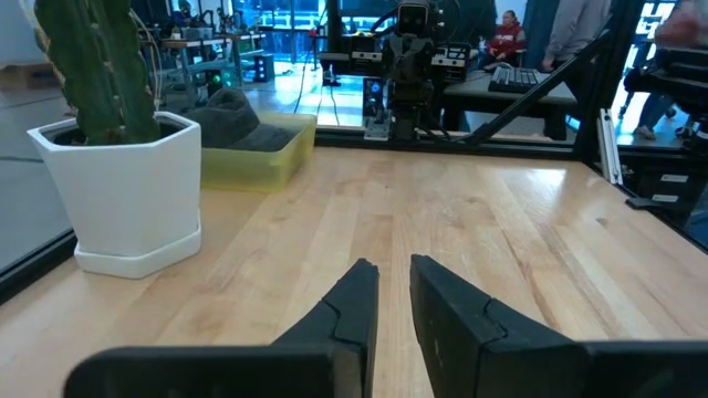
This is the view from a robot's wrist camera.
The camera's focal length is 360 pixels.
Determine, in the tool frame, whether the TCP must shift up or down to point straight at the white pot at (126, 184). Down.
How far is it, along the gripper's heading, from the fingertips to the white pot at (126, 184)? 0.206 metres.
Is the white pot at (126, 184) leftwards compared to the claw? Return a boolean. True
